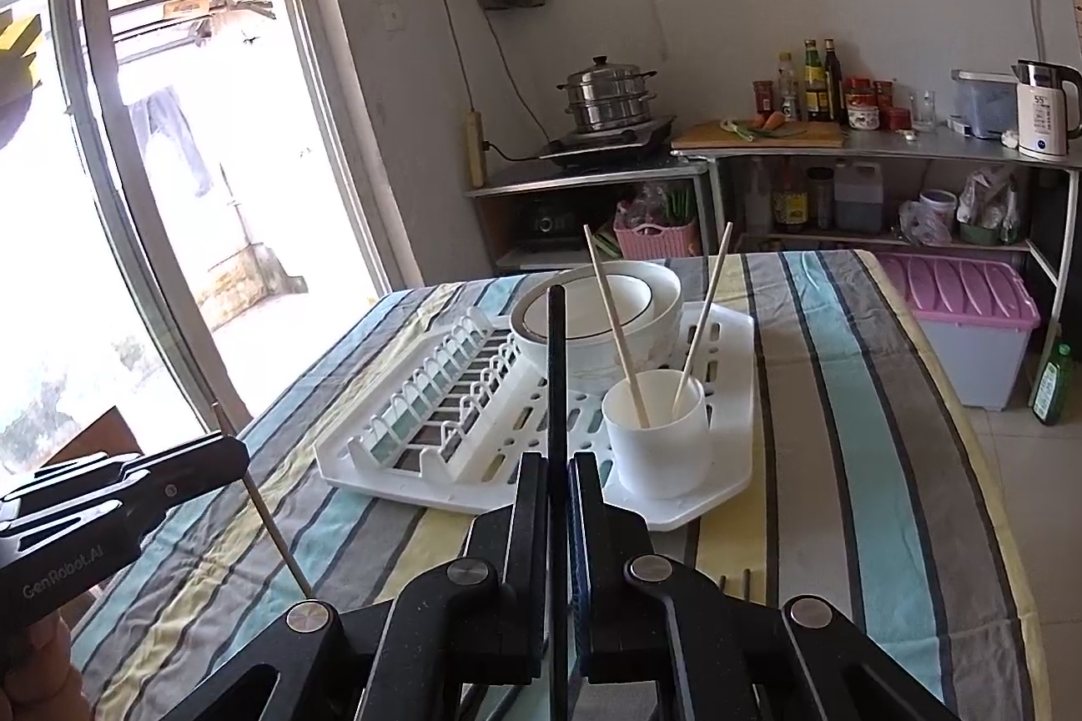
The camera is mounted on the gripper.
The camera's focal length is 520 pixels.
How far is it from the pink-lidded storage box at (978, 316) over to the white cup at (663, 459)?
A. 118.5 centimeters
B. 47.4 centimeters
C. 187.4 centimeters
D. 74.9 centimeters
A
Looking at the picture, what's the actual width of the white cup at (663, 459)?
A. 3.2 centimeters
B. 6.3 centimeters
B
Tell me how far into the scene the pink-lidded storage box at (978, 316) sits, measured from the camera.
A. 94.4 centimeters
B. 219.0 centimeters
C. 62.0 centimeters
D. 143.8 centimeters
A
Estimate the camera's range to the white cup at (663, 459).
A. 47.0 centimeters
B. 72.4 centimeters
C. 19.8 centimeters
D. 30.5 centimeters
D
